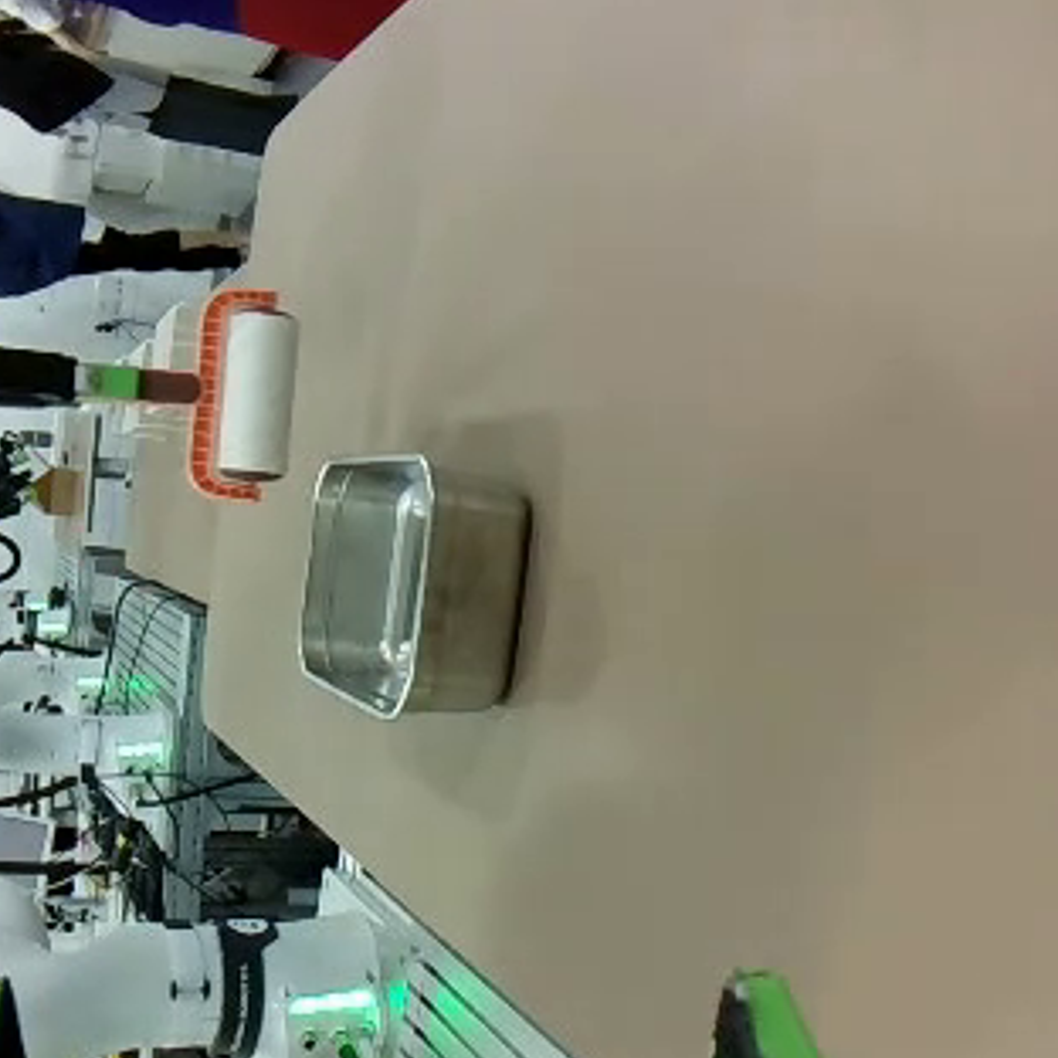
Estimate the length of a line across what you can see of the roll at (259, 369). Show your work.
Physical size ~ 10.9 cm
Edges: (249, 481), (265, 308)
Size in pixels = sqrt((265 - 249)**2 + (481 - 308)**2) = 174 px
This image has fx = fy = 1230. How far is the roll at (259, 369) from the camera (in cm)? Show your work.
Depth = focal length * physical size / size in pixels = 1230 * 10.9 / 174 = 77.1 cm
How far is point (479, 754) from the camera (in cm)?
61.8
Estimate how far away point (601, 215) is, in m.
0.530
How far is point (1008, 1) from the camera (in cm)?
29.9
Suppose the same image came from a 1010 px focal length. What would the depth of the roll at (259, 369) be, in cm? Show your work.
Depth = focal length * physical size / size in pixels = 1010 * 10.9 / 174 = 63.3 cm
